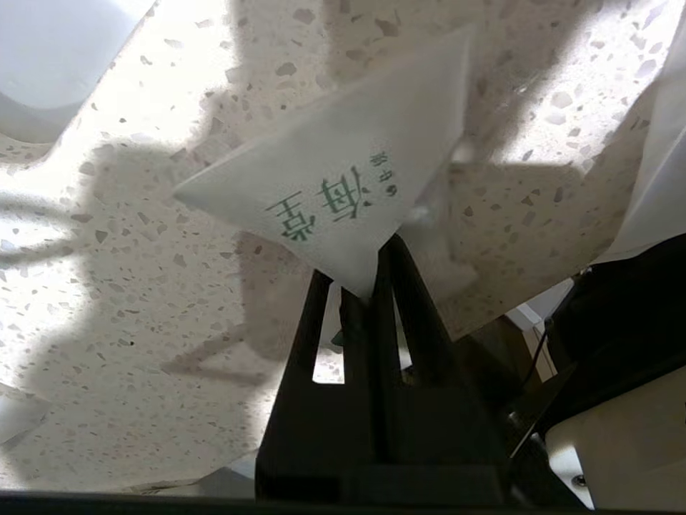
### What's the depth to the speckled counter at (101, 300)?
That's 146 millimetres.

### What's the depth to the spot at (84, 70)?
That's 104 millimetres.

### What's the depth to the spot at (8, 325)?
That's 153 millimetres.

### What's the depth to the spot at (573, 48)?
That's 102 millimetres.

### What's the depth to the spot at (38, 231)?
That's 130 millimetres.

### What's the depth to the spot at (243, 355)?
That's 164 millimetres.

